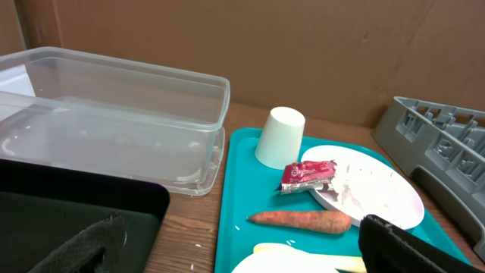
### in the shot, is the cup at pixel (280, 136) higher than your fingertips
yes

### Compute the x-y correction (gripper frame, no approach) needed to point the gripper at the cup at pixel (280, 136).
56 millimeters to the right / 95 millimeters down

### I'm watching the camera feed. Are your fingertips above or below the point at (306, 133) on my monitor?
below

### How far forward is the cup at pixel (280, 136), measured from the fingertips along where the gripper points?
271 millimeters

